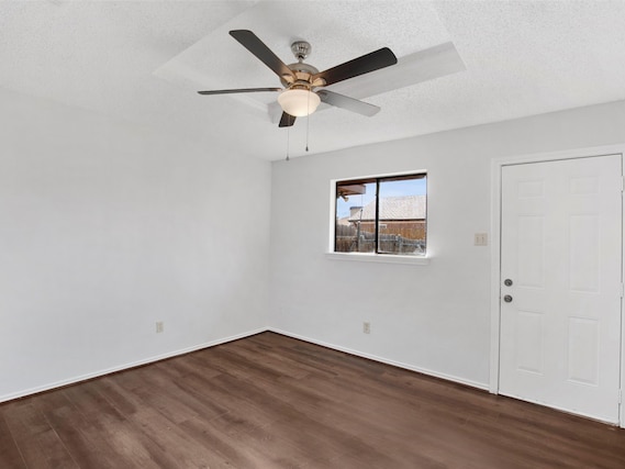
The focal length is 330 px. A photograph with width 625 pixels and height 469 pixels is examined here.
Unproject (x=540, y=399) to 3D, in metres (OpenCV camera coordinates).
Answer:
(1.92, 1.38, 2.75)

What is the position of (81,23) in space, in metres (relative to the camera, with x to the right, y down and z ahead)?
(-1.25, -1.14, 1.81)

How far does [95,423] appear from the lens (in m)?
2.40

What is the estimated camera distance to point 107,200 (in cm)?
321

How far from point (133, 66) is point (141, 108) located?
797 millimetres

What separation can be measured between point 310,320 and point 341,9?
11.6ft

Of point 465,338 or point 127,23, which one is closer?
point 127,23

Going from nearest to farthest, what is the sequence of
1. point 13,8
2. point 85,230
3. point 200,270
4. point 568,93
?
point 13,8
point 568,93
point 85,230
point 200,270

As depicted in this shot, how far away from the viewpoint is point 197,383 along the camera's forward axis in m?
3.07

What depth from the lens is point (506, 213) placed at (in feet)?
9.65

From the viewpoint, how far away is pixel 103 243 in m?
3.19

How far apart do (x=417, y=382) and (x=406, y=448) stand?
1062 millimetres

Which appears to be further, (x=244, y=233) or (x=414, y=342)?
(x=244, y=233)

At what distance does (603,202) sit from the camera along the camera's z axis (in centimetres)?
252

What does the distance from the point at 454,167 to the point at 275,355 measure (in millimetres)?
2829

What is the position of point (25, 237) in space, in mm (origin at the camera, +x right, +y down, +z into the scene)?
(-2370, 28, 2757)

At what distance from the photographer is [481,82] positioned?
90.1 inches

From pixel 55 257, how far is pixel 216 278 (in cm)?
167

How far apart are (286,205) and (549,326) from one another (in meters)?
3.29

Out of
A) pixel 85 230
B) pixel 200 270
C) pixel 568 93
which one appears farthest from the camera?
pixel 200 270

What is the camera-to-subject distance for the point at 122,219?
3326 mm

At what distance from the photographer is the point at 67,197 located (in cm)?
297

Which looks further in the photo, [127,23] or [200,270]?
[200,270]
